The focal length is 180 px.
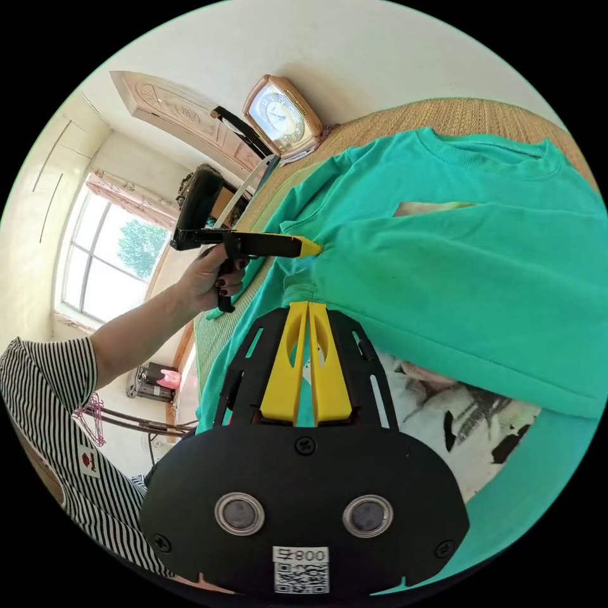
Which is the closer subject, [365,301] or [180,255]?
[365,301]

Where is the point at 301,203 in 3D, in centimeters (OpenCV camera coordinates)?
(-0.4, -20.1, 30.9)

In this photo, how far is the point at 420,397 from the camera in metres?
0.104

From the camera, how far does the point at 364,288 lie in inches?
6.45

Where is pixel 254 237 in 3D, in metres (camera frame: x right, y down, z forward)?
(-0.058, -0.082, 0.191)

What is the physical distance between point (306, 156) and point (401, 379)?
0.724m

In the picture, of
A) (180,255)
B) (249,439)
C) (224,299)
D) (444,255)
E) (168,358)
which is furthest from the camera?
(168,358)

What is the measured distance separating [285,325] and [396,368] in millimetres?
95

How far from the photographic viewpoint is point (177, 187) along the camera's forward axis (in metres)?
1.721

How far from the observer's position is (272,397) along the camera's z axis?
0.208ft

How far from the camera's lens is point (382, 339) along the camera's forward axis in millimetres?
138

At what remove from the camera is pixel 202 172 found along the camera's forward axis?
0.149 meters

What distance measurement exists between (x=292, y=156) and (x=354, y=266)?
73.0cm

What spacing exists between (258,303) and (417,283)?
0.755 feet

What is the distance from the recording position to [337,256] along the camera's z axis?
0.649 feet

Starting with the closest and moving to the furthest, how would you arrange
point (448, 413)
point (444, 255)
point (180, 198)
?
point (448, 413), point (444, 255), point (180, 198)

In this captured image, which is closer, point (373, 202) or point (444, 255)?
point (444, 255)

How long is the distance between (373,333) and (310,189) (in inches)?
11.55

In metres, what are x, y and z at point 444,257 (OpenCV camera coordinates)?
(0.118, -0.042, 0.117)

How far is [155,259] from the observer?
211.2cm

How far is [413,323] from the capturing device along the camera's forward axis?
0.124 meters

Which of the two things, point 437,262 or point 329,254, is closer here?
point 437,262

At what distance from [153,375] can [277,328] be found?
365.7 cm
